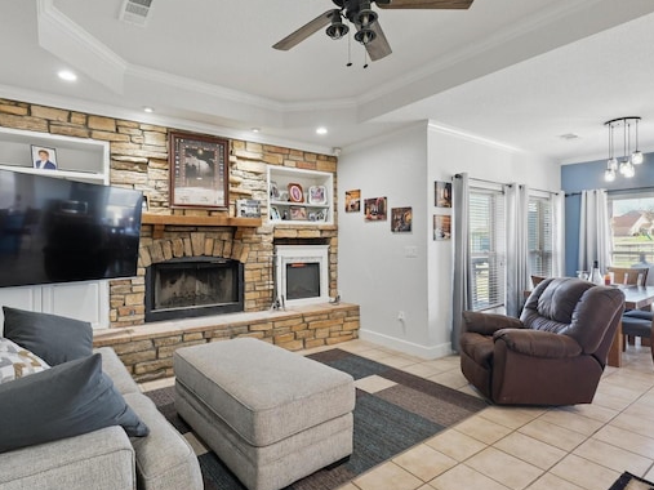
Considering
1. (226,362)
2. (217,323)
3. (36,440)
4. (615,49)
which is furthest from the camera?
(217,323)

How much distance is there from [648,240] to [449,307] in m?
3.48

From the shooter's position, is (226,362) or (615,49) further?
(615,49)

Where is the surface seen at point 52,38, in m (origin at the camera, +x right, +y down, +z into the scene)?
(-1.92, -1.44, 2.50)

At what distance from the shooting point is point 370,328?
4.89 m

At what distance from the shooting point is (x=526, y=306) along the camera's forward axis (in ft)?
12.6

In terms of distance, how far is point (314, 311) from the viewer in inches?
183

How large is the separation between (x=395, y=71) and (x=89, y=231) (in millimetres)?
3069

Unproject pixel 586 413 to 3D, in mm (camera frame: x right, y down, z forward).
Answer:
(1925, 1260, 2984)

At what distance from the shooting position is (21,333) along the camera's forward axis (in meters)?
1.96

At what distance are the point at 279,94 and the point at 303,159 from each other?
114 cm

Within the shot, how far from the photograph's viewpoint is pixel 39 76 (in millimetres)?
2843

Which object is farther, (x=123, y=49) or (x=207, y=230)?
(x=207, y=230)

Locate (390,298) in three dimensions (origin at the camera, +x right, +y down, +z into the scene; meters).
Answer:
(0.75, 0.65, 4.65)

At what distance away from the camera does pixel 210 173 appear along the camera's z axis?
13.6 feet

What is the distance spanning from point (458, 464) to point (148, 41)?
366 centimetres

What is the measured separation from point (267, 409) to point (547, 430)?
6.73ft

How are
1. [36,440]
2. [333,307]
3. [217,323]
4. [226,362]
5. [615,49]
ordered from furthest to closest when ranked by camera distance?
[333,307] > [217,323] > [615,49] > [226,362] > [36,440]

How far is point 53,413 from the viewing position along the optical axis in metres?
1.14

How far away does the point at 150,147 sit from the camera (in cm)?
378

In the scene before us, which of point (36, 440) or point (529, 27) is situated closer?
point (36, 440)

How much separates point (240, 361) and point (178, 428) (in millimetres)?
750

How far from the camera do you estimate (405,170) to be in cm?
447
